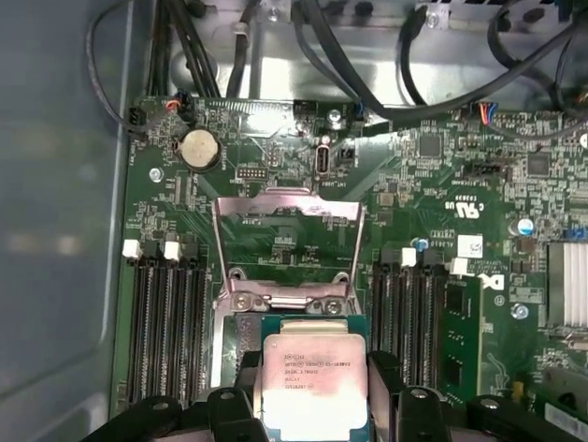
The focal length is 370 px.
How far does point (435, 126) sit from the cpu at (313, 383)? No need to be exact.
About 14 cm
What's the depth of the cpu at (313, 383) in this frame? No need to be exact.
About 15 cm
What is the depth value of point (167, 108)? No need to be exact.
About 18 cm
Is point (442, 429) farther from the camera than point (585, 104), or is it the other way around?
Point (585, 104)
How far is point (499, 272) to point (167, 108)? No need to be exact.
About 19 cm
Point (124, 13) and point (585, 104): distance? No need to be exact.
About 25 cm
